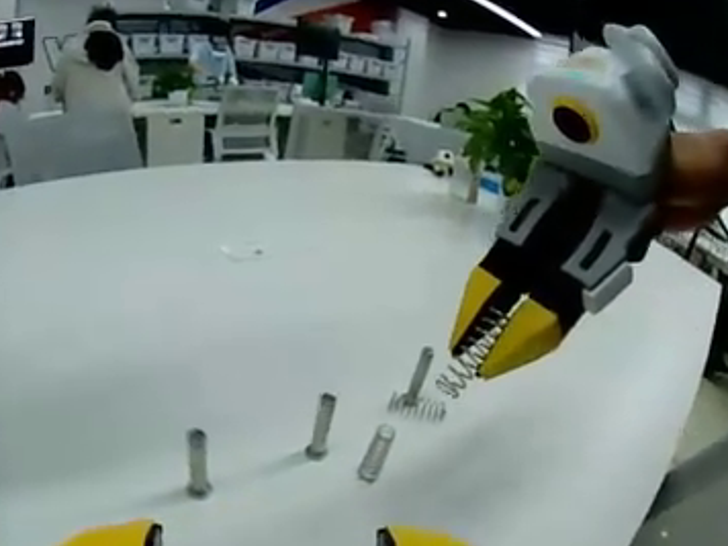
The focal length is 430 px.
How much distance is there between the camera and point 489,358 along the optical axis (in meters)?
0.21

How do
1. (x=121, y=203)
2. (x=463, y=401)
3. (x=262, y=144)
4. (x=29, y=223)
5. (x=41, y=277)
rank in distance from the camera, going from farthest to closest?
1. (x=262, y=144)
2. (x=121, y=203)
3. (x=29, y=223)
4. (x=41, y=277)
5. (x=463, y=401)

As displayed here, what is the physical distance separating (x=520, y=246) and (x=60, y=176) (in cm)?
119.8

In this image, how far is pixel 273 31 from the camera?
5277mm

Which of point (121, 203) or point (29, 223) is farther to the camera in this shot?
point (121, 203)

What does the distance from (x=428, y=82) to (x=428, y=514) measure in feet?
26.12

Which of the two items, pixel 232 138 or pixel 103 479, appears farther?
pixel 232 138

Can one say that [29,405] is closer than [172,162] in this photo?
Yes

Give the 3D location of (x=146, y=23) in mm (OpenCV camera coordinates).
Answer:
(-2546, -3338, 4385)

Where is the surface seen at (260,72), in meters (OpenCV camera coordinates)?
(-1.287, -2.806, 5.414)

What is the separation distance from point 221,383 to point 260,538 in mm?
159

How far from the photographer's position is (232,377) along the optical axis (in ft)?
1.21

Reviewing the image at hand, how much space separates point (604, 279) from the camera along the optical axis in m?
0.19

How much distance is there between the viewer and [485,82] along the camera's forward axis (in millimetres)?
6423

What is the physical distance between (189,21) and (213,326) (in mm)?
5762

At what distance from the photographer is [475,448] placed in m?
0.35

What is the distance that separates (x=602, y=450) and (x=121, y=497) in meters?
0.44

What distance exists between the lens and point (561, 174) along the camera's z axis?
0.774 feet

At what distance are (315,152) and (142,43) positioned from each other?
3.27 meters

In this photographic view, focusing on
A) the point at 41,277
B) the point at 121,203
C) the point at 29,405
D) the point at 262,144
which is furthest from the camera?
the point at 262,144

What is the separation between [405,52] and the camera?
263.84 inches

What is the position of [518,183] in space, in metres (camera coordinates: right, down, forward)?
(0.343, -0.202, 0.901)

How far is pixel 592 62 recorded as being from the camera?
7.07 inches
